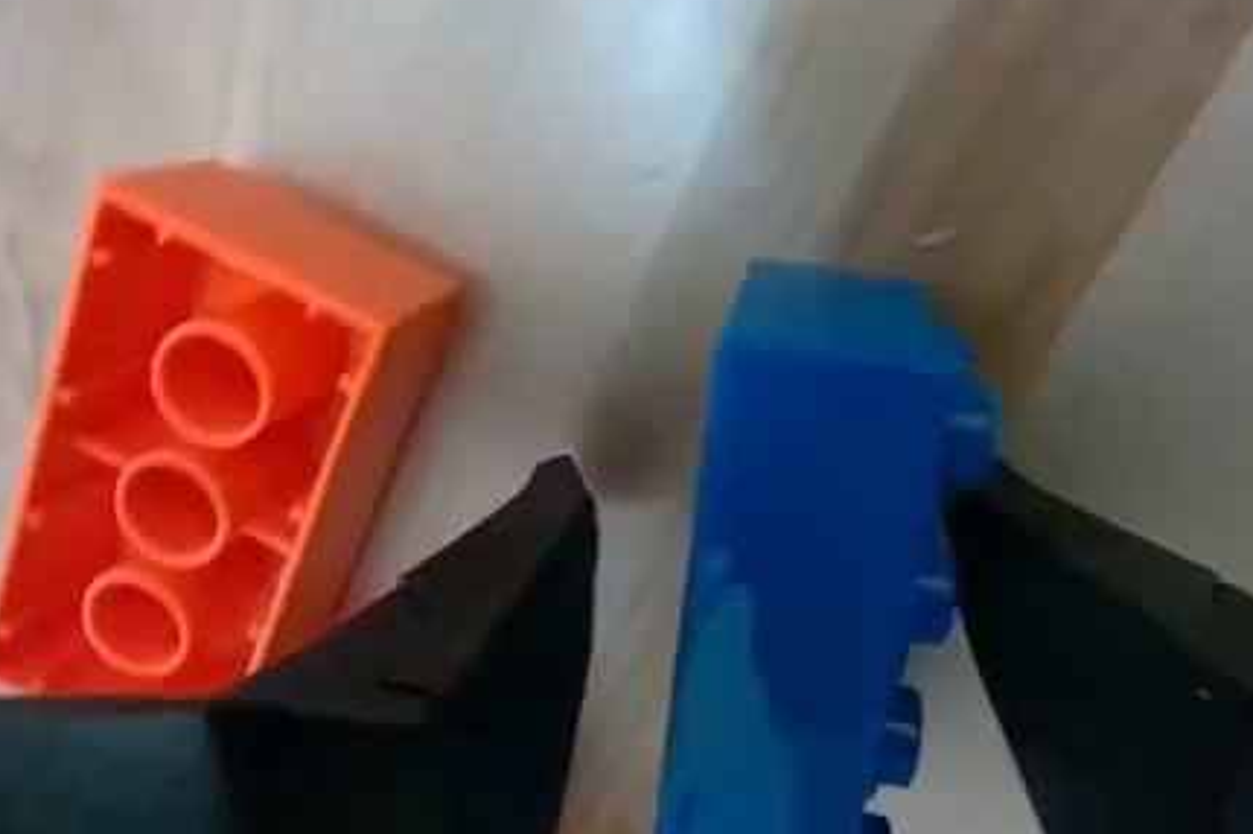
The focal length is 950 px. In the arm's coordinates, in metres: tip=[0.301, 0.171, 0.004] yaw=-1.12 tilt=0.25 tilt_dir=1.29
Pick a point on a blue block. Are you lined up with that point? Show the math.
Blue block: pixel (820, 540)
Where the gripper would land: (771, 511)
Error right in the picture ~ 0.007 m
Error up in the picture ~ 0.009 m, ignoring height (the point only appears below the landing spot because of the viewpoint)
Picture right, in the arm's axes = (cos(yaw), sin(yaw)) = (cos(-1.12), sin(-1.12)) = (0.436, -0.900)
Picture up, in the arm's axes = (-sin(yaw), cos(yaw)) = (0.900, 0.436)
Move = error right * picture right + error up * picture up = 0.007 * (0.436, -0.900) + 0.009 * (0.900, 0.436) = (0.011, -0.002) m
New position = tip + move = (0.301, 0.171) + (0.011, -0.002) = (0.312, 0.169) m
Distance to move = sqrt(0.011**2 + (-0.002)**2) = 0.011 m
Lined up (within 0.02 m)? 0.011 < 0.02, so yes
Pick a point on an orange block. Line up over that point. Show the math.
Orange block: pixel (211, 470)
Where the gripper would land: (771, 511)
Error right in the picture ~ -0.050 m
Error up in the picture ~ 0.011 m
Picture right, in the arm's axes = (cos(yaw), sin(yaw)) = (cos(-1.12), sin(-1.12)) = (0.436, -0.900)
Picture up, in the arm's axes = (-sin(yaw), cos(yaw)) = (0.900, 0.436)
Move = error right * picture right + error up * picture up = -0.050 * (0.436, -0.900) + 0.011 * (0.900, 0.436) = (-0.012, 0.050) m
New position = tip + move = (0.301, 0.171) + (-0.012, 0.050) = (0.289, 0.221) m
Distance to move = sqrt((-0.012)**2 + 0.050**2) = 0.051 m
Lined up to begin with (within 0.02 m)? 0.051 >= 0.02, so no
